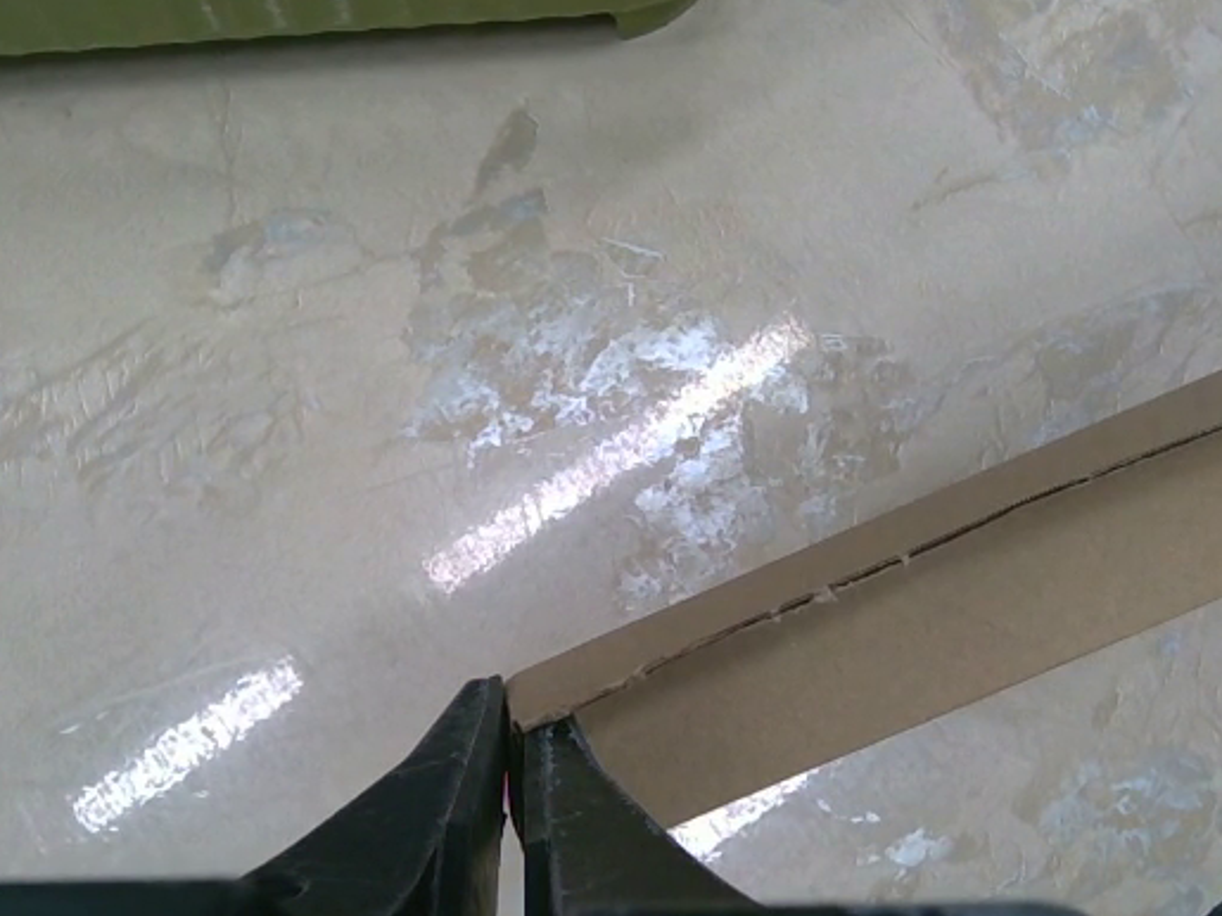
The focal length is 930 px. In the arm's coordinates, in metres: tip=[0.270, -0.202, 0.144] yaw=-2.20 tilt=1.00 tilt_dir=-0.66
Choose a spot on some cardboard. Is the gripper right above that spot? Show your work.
Cardboard: at (1166, 506)
Going straight down, the gripper lands at: (514, 703)
Gap right in the picture ≈ 0.116 m
Gap up in the picture ≈ 0.035 m
Picture right, in the arm's axes = (cos(yaw), sin(yaw)) = (cos(-2.20), sin(-2.20)) = (-0.589, -0.808)
Picture up, in the arm's axes = (-sin(yaw), cos(yaw)) = (0.808, -0.589)
Move = gap right × picture right + gap up × picture up = 0.116 × (-0.589, -0.808) + 0.035 × (0.808, -0.589) = (-0.040, -0.114) m
Goal = tip + move = (0.270, -0.202) + (-0.040, -0.114) = (0.230, -0.316) m
Length of the move = √((-0.040)² + (-0.114)²) = 0.121 m
Lined up (within 0.02 m)? 0.121 ≥ 0.02, so no
